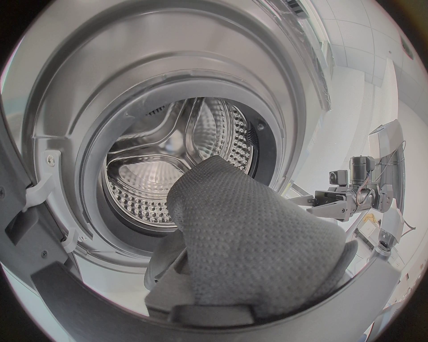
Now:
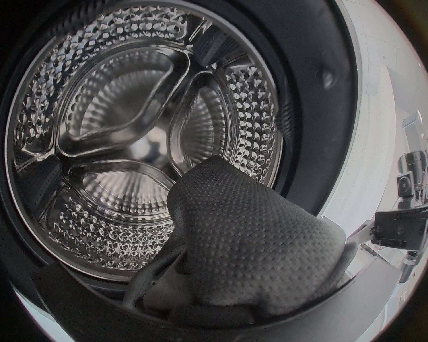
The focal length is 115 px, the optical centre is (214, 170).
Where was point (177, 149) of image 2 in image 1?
[190, 144]
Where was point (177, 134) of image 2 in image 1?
[190, 134]
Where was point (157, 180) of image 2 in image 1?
[175, 166]
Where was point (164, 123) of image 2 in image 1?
[180, 125]
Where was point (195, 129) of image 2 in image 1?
[201, 129]
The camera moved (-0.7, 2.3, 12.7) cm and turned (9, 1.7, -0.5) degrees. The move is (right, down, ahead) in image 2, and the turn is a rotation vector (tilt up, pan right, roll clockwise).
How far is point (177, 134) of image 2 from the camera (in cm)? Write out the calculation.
Match in image 1: (190, 134)
Lens distortion: small
Without the rotation = (190, 134) rotated by (-9, -1.7, 0.5) degrees = (188, 153)
Parallax in y = 153 − 134 = 19 px
Pixels from centre = 153 − 170 = -17 px
Depth = (focal length × move down − pixels from centre × move ahead) / parallax = (115 × 2.3 − (-17) × 12.7) / 19 = (264.5 − (-215.9)) / 19 = 480.4 / 19 = 25.3 cm
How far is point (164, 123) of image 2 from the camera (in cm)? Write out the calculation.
Match in image 1: (180, 125)
Lens distortion: too large to triangulate
Depth ≈ 23.4 cm
